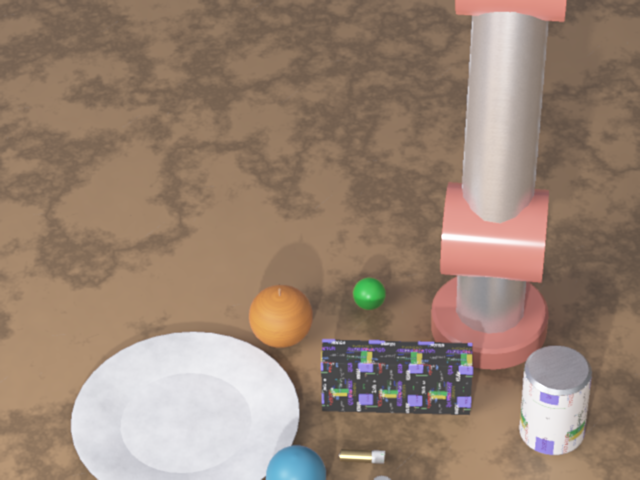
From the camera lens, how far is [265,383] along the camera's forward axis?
2137 mm

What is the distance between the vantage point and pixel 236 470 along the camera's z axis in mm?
2045

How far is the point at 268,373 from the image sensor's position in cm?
214.6

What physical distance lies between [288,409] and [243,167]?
1.460 ft

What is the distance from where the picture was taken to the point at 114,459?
81.11 inches

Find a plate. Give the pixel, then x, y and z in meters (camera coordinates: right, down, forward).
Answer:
[185,411], at (-0.157, 0.200, 2.118)

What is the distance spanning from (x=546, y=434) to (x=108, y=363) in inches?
20.63

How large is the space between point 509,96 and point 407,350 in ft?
1.041

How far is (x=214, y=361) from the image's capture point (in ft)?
7.109

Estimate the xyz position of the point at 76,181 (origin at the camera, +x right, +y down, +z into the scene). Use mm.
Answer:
(-324, -78, 2419)

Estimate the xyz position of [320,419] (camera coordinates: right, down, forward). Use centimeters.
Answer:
(0.1, 20.8, 211.1)

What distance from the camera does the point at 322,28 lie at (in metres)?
2.650

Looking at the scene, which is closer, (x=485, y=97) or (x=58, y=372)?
(x=485, y=97)

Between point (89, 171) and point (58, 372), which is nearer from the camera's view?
point (58, 372)

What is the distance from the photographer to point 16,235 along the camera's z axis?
7.696 feet

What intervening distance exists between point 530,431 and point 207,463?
14.44 inches

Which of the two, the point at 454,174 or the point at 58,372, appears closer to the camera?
the point at 58,372

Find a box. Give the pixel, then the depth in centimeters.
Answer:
(396, 377), 207.1 centimeters

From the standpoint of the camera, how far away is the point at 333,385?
2.086 meters
